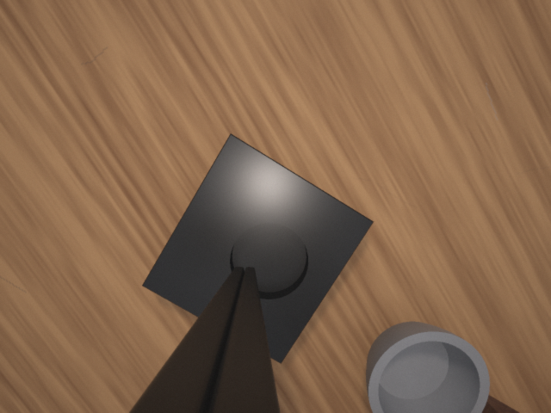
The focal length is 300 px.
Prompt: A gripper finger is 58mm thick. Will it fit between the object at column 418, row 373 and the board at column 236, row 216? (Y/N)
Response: N

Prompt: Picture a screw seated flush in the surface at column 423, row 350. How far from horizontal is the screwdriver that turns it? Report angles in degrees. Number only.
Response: 90

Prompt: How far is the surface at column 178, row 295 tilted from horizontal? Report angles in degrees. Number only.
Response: 0

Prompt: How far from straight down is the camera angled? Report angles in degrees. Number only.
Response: 7

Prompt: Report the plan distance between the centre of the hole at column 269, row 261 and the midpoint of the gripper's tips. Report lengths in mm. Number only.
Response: 9

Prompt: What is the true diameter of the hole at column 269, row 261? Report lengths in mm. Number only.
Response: 35

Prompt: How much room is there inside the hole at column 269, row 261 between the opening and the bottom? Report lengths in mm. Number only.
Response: 8

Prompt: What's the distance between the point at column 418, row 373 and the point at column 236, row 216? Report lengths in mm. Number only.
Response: 124

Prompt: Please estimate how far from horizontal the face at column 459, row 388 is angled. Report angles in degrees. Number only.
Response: 74

